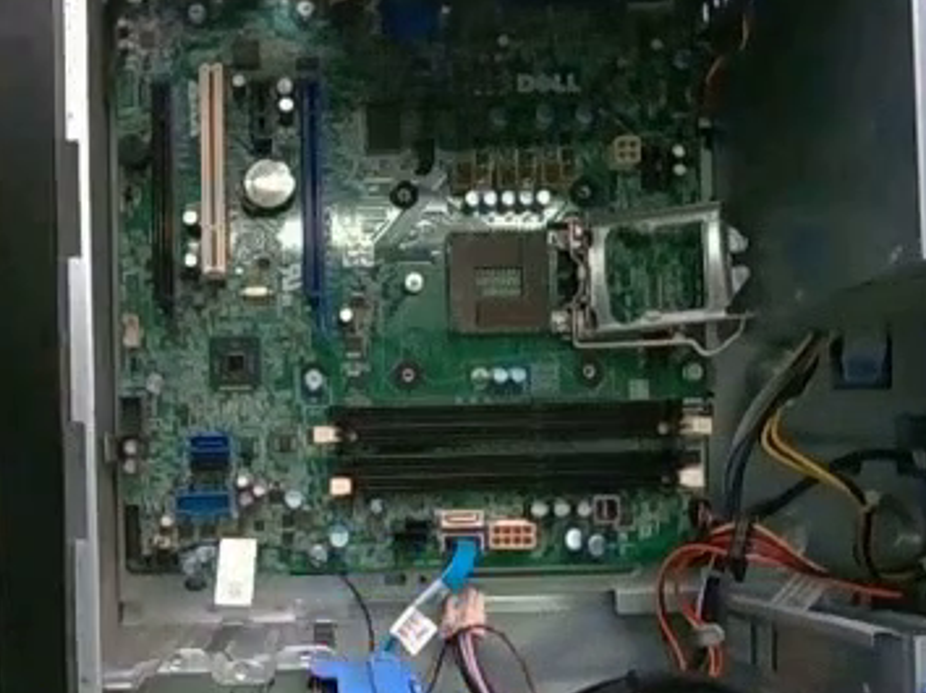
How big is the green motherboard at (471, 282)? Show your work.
Physical size ≈ 24.2 cm
Endpoints: (119, 282), (712, 282)
Size in the image = 712 − 119 = 593 px
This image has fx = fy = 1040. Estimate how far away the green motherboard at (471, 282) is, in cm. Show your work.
Distance from the camera = focal length × physical size ÷ size in the image = 1040 × 24.2 ÷ 593 = 42.4 cm
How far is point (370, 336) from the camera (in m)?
0.428
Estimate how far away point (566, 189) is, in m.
0.429
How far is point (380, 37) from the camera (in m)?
0.430
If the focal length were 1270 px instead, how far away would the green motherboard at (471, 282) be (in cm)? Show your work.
Distance from the camera = focal length × physical size ÷ size in the image = 1270 × 24.2 ÷ 593 = 51.8 cm
